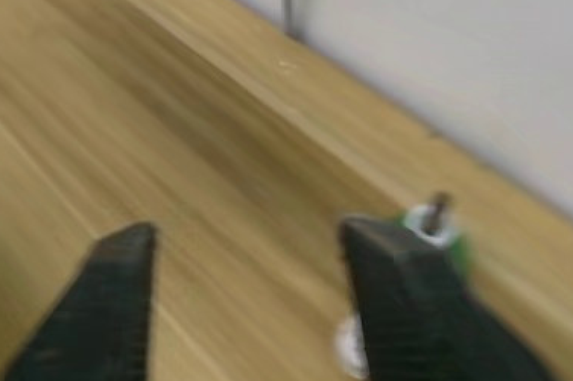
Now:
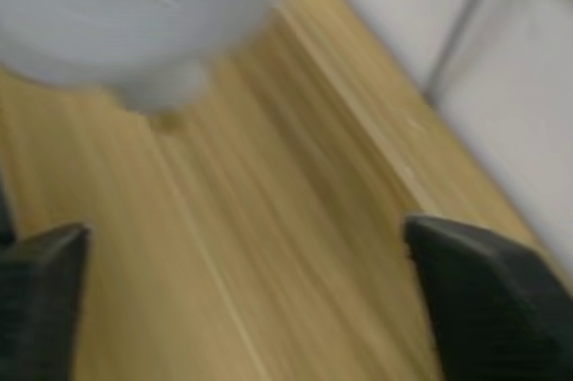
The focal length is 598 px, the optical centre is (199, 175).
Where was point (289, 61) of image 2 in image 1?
[151, 46]
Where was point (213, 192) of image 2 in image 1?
[106, 195]
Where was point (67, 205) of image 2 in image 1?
out of view
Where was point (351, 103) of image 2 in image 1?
[221, 65]
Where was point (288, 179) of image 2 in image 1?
[177, 158]
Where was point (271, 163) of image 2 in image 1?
[156, 148]
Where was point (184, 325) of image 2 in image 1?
hidden
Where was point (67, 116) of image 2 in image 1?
out of view
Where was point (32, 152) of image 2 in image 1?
out of view
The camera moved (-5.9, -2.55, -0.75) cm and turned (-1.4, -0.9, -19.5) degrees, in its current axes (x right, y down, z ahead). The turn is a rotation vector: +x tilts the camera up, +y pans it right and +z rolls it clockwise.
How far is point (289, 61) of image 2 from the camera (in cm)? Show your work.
Same point in image 1: (151, 46)
Lens distortion: small
Corrected for the turn = (151, 46) rotated by (1.4, 0.9, 19.5) degrees = (209, 24)
Shift in x = 209 − 289 = -80 px
Pixels from centre = 209 − 199 = 10 px
Depth = (focal length × move right − pixels from centre × move ahead) / shift = (598 × (-5.9) − 10 × (-0.75)) / (-80) = (-3528.2 − (-7.5)) / (-80) = -3520.7 / (-80) = 44.0 cm
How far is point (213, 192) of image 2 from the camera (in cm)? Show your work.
Same point in image 1: (106, 195)
Lens distortion: small
Corrected for the turn = (106, 195) rotated by (1.4, 0.9, 19.5) degrees = (117, 150)
Shift in x = 117 − 213 = -96 px
Pixels from centre = 117 − 199 = -82 px
Depth = (focal length × move right − pixels from centre × move ahead) / shift = (598 × (-5.9) − (-82) × (-0.75)) / (-96) = (-3528.2 − 61.5) / (-96) = -3589.7 / (-96) = 37.4 cm
